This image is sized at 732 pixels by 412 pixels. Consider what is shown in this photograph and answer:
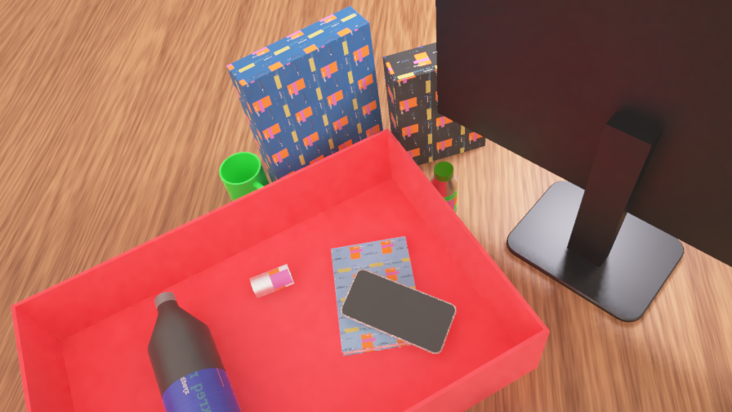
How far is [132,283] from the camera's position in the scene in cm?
88.0

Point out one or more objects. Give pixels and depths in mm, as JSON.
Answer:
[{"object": "bottle", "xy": [188, 362], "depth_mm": 755}, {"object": "battery", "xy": [271, 280], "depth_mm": 878}, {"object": "box", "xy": [310, 92], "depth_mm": 858}, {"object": "phone", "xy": [399, 311], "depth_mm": 822}]

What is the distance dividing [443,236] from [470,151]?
20.8 centimetres

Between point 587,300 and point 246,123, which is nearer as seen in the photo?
point 587,300

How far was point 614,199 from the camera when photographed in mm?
736

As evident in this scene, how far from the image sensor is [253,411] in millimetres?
795

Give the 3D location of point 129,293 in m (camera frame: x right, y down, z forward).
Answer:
(-0.365, 0.134, 0.892)

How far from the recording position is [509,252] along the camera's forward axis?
0.899m

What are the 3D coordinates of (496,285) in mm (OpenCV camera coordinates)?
(175, 107, 775)

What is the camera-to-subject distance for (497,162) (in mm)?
1006

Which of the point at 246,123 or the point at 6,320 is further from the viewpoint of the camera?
the point at 246,123

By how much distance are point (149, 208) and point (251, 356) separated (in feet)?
1.193

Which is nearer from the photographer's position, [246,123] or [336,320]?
[336,320]

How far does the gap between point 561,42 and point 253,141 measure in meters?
0.624

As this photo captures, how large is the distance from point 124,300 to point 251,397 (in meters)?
0.263

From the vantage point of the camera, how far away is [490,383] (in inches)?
28.85

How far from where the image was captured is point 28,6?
1.475 metres

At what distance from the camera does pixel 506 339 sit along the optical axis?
814 millimetres
